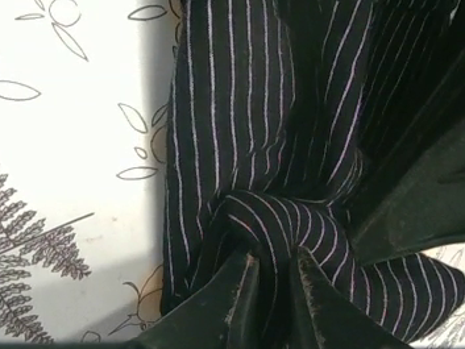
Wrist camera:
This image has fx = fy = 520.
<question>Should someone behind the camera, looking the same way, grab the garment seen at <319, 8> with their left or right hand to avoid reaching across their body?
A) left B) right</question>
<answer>B)</answer>
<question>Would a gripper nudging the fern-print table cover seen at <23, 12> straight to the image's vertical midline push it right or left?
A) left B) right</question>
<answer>B)</answer>
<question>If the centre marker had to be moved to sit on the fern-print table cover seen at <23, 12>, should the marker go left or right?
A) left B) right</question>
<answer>A)</answer>
